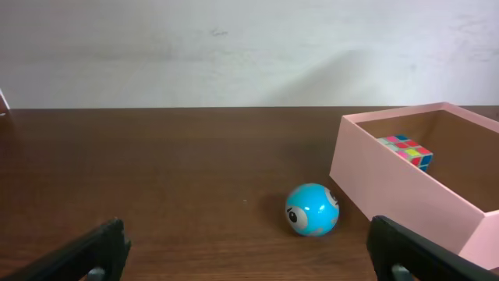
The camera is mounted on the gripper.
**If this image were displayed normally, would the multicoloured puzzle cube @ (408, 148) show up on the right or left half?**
right

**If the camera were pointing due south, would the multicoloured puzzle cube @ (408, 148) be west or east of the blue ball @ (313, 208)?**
west

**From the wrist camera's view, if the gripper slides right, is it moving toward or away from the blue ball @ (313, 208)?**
toward

